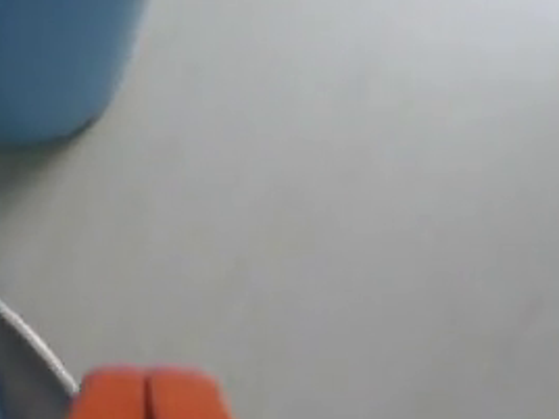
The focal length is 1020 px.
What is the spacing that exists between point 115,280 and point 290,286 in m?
0.06

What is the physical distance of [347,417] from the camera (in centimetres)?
31.4

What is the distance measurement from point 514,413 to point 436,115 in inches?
4.15

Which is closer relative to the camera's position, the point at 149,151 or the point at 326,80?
the point at 149,151

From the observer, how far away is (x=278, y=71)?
1.182 feet

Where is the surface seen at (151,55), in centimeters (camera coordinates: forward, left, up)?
(34.8, 4.4, 5.3)

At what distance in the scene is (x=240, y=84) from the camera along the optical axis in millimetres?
354

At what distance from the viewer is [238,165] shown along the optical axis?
0.34 m

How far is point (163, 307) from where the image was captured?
31.1cm

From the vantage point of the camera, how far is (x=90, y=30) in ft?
0.88

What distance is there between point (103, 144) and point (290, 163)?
2.50 inches

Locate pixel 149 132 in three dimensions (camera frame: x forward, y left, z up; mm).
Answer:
(336, 43, 25)

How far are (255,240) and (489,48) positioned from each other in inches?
4.93

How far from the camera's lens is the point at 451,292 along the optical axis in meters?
0.34

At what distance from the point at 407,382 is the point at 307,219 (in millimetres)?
59

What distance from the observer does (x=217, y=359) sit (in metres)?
0.31

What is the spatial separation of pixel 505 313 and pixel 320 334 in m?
0.06

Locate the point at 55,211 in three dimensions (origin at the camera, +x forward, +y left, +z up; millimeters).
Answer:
(314, 70, -1)

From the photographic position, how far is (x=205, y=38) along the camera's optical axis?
35.8 cm
